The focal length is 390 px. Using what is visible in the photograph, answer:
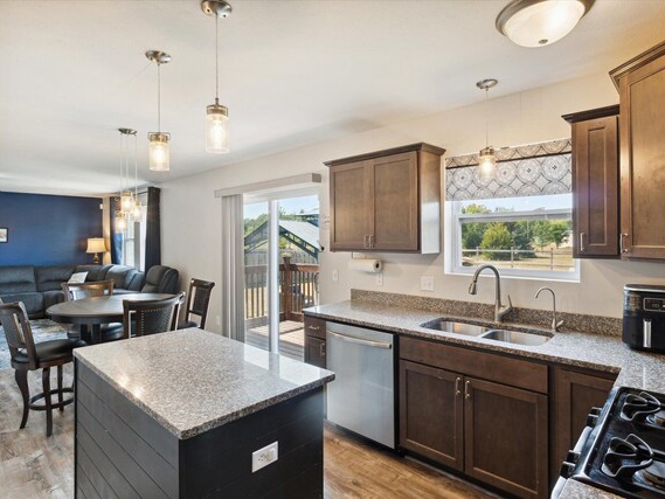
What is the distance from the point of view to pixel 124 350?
6.21 ft

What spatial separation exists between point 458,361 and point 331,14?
192cm

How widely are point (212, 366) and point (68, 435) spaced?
214 centimetres

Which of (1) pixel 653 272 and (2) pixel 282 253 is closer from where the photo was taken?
(1) pixel 653 272

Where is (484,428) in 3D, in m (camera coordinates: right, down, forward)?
(0.85, 1.00, 2.16)

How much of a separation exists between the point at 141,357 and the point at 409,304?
6.76 ft

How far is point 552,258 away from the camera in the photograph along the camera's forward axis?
2.63 meters

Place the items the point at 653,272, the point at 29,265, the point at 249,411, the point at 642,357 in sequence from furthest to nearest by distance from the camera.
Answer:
the point at 29,265 > the point at 653,272 > the point at 642,357 > the point at 249,411

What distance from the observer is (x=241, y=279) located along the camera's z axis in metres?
4.90

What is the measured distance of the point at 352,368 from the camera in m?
2.78

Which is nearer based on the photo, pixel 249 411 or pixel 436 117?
pixel 249 411

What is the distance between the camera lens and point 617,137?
2.01m

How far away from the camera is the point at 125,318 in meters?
2.93

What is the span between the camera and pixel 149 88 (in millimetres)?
2528

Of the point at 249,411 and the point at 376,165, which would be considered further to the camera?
the point at 376,165

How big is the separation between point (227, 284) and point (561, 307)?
3.79 meters

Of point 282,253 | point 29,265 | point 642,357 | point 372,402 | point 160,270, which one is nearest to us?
point 642,357

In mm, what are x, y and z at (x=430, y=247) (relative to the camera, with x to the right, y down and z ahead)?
(737, -17, 2901)

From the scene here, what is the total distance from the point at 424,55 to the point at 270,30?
833mm

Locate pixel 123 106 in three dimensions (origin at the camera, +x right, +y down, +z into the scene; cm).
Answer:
(-155, -106, 288)

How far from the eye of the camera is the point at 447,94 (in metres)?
2.64

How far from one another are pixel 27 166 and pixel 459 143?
5.45m

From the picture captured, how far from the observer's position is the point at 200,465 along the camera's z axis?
1.17 m
